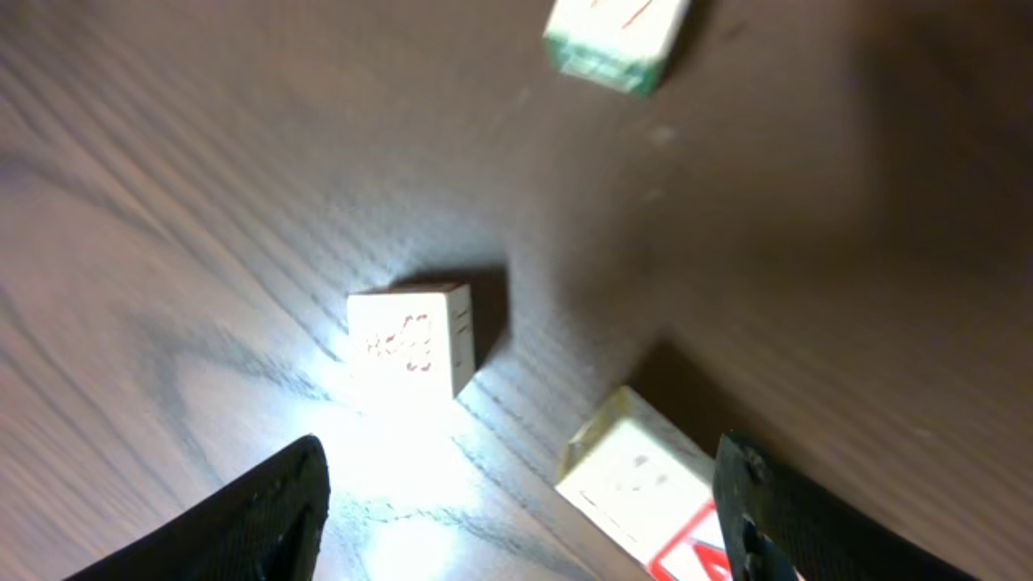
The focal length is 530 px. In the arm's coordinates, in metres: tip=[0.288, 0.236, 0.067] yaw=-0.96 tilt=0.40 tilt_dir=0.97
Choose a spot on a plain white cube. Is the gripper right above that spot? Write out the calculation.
Plain white cube: pixel (412, 342)
Where the gripper would land: (547, 382)
Offset right in the picture ~ -0.035 m
Offset up in the picture ~ 0.016 m
Picture right, in the arm's axes = (cos(yaw), sin(yaw)) = (cos(-0.96), sin(-0.96)) = (0.574, -0.819)
Picture up, in the arm's axes = (-sin(yaw), cos(yaw)) = (0.819, 0.574)
Move = offset right * picture right + offset up * picture up = -0.035 * (0.574, -0.819) + 0.016 * (0.819, 0.574) = (-0.007, 0.038) m
Goal = tip + move = (0.288, 0.236) + (-0.007, 0.038) = (0.281, 0.274) m
Distance to move = sqrt((-0.007)**2 + 0.038**2) = 0.039 m
Lined up (within 0.02 m)? 0.039 >= 0.02, so no
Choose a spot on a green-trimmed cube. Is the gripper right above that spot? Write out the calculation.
Green-trimmed cube: pixel (617, 37)
Where the gripper would land: (547, 382)
Offset right in the picture ~ 0.020 m
Offset up in the picture ~ 0.095 m
Picture right, in the arm's axes = (cos(yaw), sin(yaw)) = (cos(-0.96), sin(-0.96)) = (0.574, -0.819)
Picture up, in the arm's axes = (-sin(yaw), cos(yaw)) = (0.819, 0.574)
Move = offset right * picture right + offset up * picture up = 0.020 * (0.574, -0.819) + 0.095 * (0.819, 0.574) = (0.089, 0.038) m
Goal = tip + move = (0.288, 0.236) + (0.089, 0.038) = (0.377, 0.274) m
Distance to move = sqrt(0.089**2 + 0.038**2) = 0.097 m
Lined up (within 0.02 m)? 0.097 >= 0.02, so no
